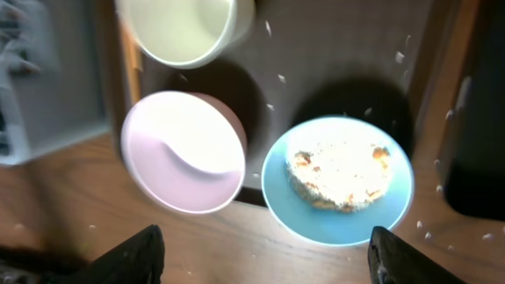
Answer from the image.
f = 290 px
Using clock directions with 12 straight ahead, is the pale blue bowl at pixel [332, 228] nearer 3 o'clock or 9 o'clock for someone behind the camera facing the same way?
3 o'clock

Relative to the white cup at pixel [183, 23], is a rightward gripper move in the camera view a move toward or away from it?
away from

